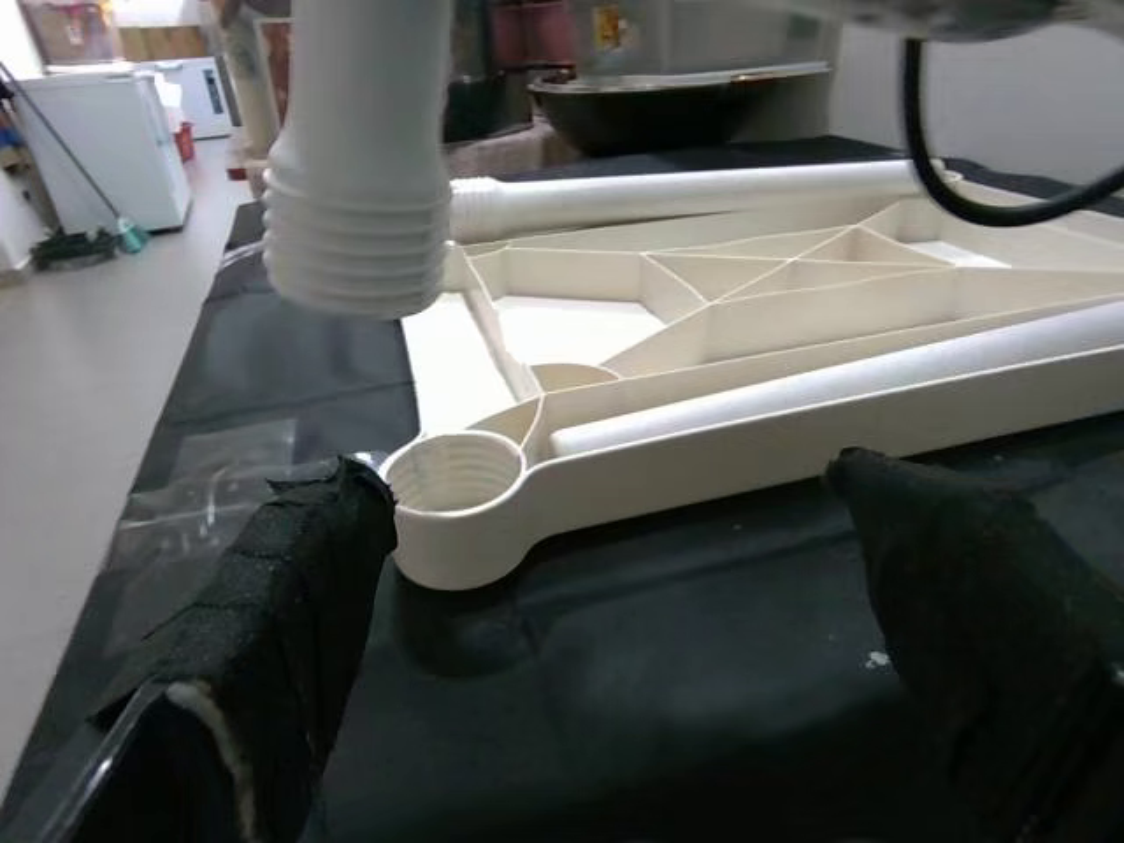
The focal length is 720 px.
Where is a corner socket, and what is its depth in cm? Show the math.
Pixel: (459, 476)
Edge pixels: (450, 437), (472, 586)
Apparent size = sqrt((472 - 450)**2 + (586 - 437)**2) = 151 px
Real size ~ 5.6 cm
Depth = focal length * real size / apparent size = 720 * 5.6 / 151 = 26.7 cm
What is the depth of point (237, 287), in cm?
56.1
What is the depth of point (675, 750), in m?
0.20
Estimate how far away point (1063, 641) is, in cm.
6.2
